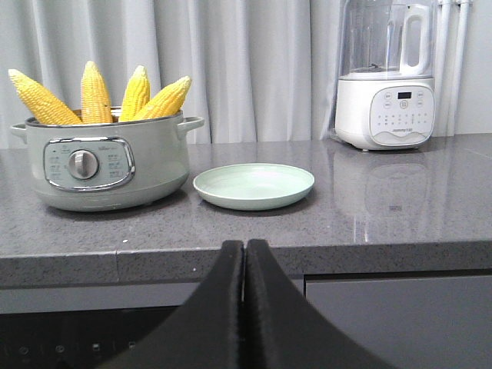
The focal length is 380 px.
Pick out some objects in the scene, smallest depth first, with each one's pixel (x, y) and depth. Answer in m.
yellow corn cob: [47, 108]; 0.602 m
yellow corn cob: [170, 99]; 0.624 m
yellow corn cob: [95, 97]; 0.666 m
yellow corn cob: [137, 94]; 0.690 m
white blender: [386, 100]; 0.843 m

